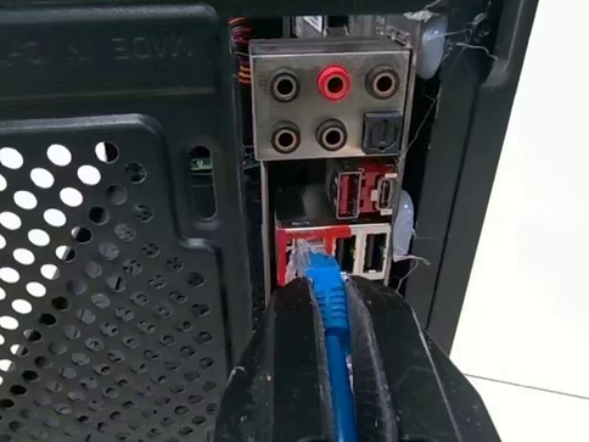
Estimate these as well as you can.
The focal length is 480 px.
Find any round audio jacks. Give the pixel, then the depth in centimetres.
331,83, 12.2 centimeters
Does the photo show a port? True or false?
true
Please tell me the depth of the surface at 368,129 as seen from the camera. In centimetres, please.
12.6
